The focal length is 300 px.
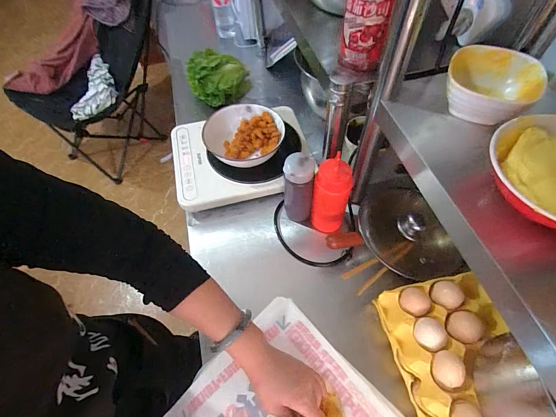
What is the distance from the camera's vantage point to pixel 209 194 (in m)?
0.62

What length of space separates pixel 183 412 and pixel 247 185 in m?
0.41

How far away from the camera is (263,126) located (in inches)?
26.14

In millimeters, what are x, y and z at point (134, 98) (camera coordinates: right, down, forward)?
(-789, -606, 1629)

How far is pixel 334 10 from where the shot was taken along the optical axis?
0.54m

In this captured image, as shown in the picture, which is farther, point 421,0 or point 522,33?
point 522,33

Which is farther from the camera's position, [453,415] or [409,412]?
[409,412]

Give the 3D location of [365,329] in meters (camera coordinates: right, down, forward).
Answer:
(0.159, 0.220, 0.538)

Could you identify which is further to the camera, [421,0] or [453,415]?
[453,415]

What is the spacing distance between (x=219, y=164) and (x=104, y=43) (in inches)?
52.73

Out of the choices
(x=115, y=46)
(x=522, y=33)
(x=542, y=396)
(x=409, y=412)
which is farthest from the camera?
(x=115, y=46)

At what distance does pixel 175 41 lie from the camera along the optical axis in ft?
4.33

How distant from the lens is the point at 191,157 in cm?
68.0

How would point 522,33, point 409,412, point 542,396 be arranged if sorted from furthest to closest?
point 409,412
point 522,33
point 542,396

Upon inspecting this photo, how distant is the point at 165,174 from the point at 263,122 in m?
1.18

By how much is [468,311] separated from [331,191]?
0.875 ft

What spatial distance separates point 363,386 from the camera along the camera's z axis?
0.45 meters

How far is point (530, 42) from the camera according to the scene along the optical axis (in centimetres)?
41.8

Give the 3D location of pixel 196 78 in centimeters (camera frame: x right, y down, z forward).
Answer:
(-22.3, -35.4, 81.1)

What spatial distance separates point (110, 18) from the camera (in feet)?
4.66

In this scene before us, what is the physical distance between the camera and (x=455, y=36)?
466 mm

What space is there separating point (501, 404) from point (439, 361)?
0.07 metres

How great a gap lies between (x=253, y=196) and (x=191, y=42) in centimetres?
100.4
